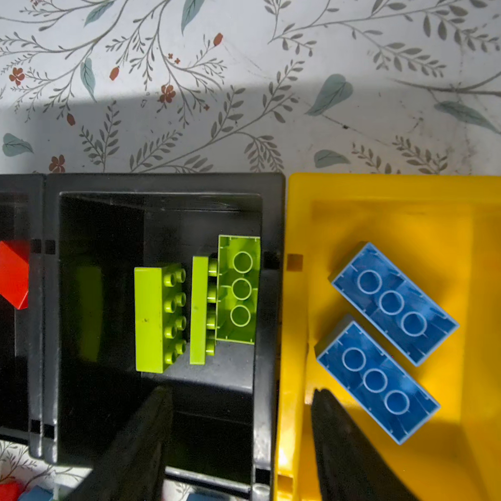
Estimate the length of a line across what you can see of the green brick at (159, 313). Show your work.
Actual span ≈ 6.3 cm
Edge pixels: (159, 267), (161, 372)
Span in pixels = √((161 - 159)² + (372 - 267)²) = 105 px
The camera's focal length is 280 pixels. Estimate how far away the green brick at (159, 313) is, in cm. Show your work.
Distance from the camera = focal length × actual span / span in pixels = 280 × 6.3 / 105 = 16.8 cm
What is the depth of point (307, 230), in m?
0.116
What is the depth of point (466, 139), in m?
0.172
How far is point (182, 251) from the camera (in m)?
0.209
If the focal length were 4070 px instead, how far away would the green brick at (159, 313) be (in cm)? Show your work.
Distance from the camera = focal length × actual span / span in pixels = 4070 × 6.3 / 105 = 244.2 cm
